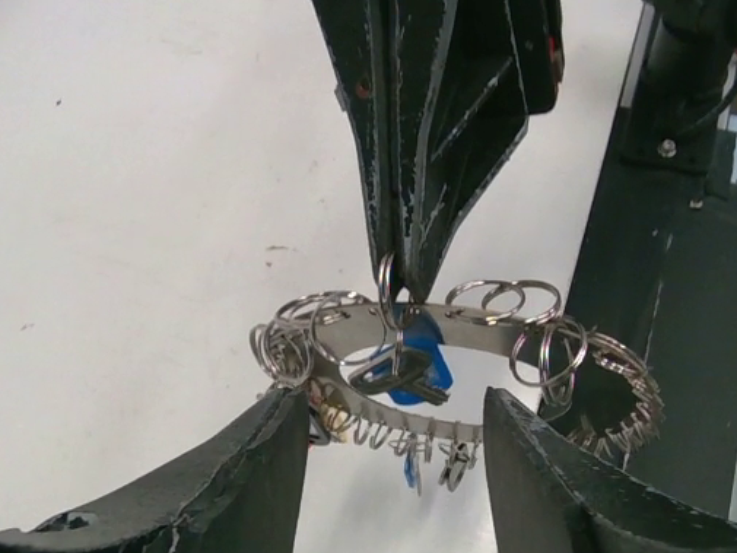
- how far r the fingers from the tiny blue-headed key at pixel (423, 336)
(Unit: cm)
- 3 cm
